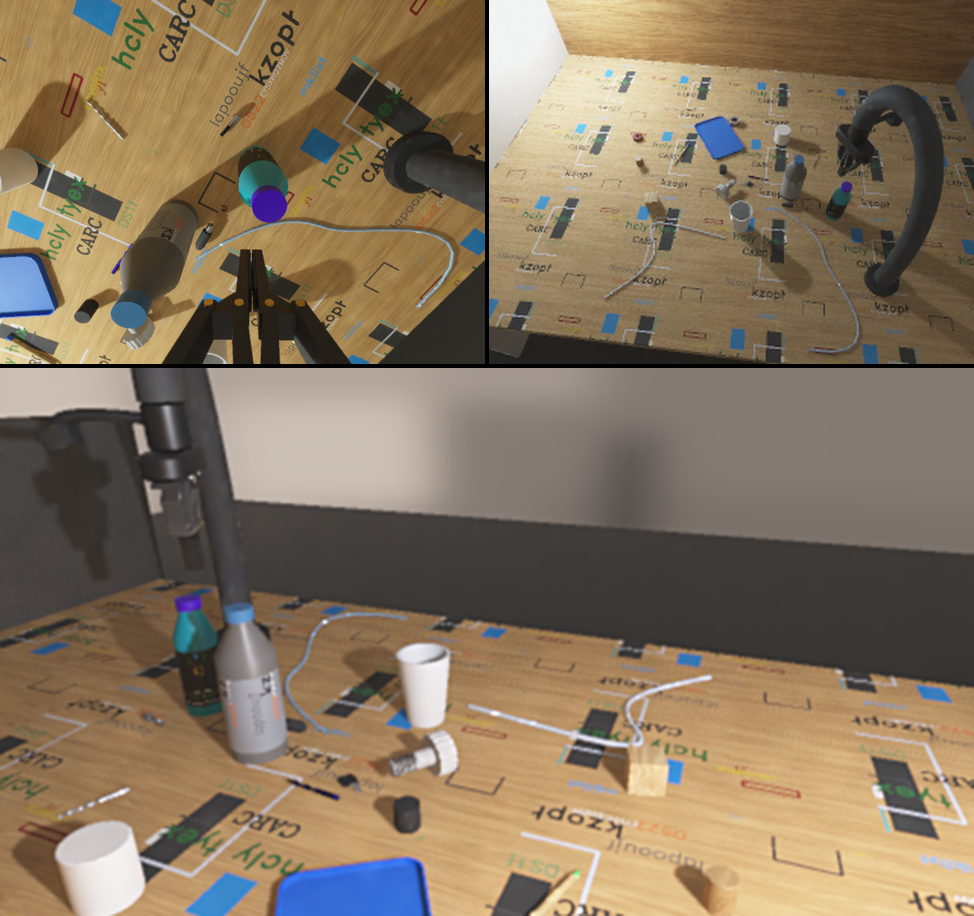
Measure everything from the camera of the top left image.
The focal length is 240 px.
- sideways move to the bolt at <230, 123>: left by 2 cm
- range to the plug from gripper tips: 21 cm
- offset from gripper axis to the drill bit at <106, 120>: left by 19 cm; up by 8 cm
